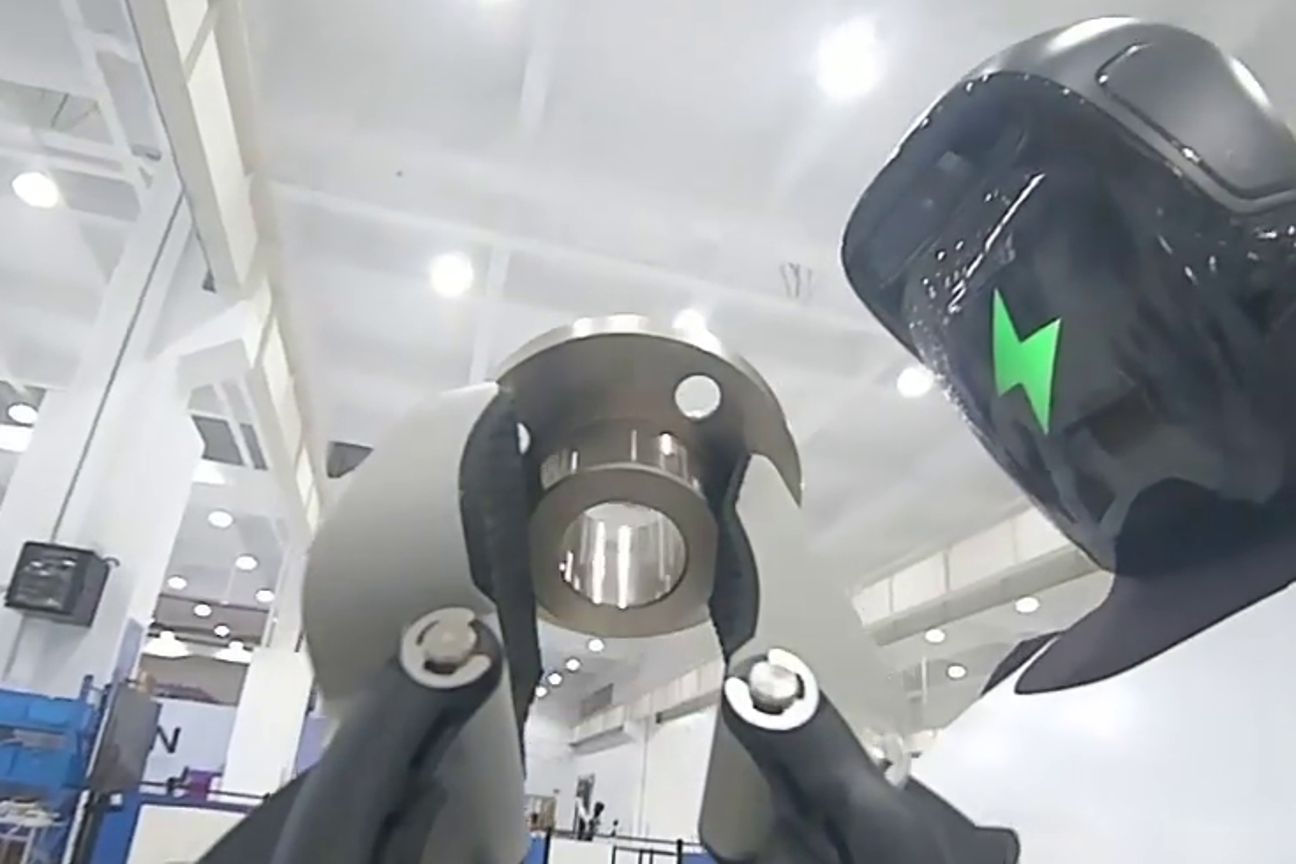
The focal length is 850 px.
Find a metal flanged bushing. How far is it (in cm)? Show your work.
Location: (640, 420)
Edges: (630, 315), (684, 628)
Span in the image = √((684 − 630)² + (628 − 315)²) = 318 px
Real span ≈ 5.1 cm
Distance from the camera = focal length × real span ÷ span in the image = 850 × 5.1 ÷ 318 = 13.6 cm
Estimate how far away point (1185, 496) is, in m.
0.33
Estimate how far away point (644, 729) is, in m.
8.33
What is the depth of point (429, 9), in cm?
473.5
